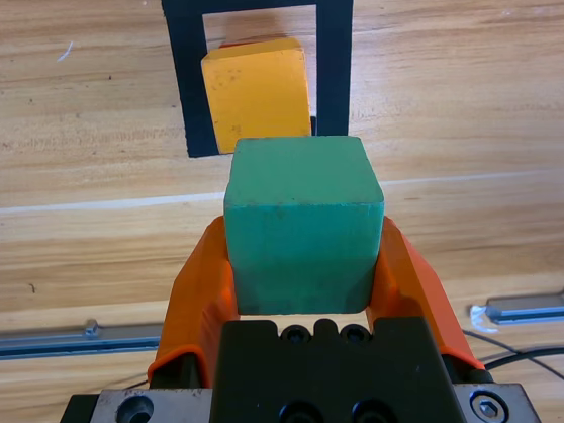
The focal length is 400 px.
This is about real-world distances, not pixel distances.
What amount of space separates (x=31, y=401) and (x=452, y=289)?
0.390m

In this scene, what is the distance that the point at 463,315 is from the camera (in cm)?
33.7

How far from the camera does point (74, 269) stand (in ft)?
0.960

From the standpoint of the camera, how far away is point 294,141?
0.125 metres

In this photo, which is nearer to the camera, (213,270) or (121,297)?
(213,270)

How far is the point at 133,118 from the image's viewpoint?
239mm

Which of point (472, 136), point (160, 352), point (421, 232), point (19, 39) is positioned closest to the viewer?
point (160, 352)

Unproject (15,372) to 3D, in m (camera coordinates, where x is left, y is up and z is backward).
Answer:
(0.235, -0.142, -0.344)

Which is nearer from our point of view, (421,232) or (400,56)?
(400,56)

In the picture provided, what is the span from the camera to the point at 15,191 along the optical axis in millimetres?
259

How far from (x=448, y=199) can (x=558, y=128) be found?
8.1 cm

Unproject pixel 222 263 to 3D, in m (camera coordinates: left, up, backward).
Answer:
(0.016, -0.014, -0.109)

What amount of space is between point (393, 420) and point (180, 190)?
225 mm

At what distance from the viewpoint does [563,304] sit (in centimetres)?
32.2

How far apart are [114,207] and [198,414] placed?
22.5cm

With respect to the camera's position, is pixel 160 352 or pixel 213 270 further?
pixel 213 270

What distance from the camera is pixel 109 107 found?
9.24 inches

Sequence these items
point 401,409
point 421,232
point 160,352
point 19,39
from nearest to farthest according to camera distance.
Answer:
point 401,409 → point 160,352 → point 19,39 → point 421,232

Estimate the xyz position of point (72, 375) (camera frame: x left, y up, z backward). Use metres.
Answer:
(0.187, -0.147, -0.350)

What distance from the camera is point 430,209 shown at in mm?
283

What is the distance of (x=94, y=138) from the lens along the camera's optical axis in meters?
0.244

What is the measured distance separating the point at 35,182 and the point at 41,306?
111 millimetres

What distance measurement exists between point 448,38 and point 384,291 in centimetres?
18.3
